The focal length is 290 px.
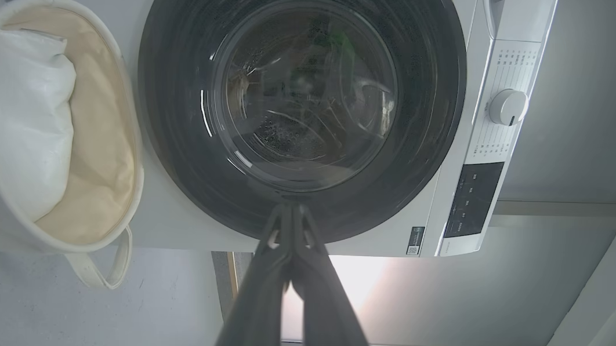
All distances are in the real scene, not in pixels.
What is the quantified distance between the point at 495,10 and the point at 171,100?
1.534ft

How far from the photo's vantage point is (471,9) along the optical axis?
0.380 meters

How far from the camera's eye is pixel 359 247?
51.9 centimetres

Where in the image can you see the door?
(350, 210)

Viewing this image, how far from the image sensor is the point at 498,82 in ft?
1.343

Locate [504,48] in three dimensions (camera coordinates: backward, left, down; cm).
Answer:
(-39.1, -26.5, -16.9)

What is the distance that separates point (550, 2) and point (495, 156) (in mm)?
214

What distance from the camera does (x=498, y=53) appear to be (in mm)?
396

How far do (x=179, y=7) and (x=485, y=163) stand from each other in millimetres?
506

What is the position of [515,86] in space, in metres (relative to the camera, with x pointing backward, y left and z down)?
(-0.409, -0.292, -0.123)

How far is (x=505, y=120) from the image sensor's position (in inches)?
16.70

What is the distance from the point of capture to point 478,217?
0.503m

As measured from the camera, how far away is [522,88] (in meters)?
0.410

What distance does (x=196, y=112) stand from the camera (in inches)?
17.71

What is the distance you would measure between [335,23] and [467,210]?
37.7cm
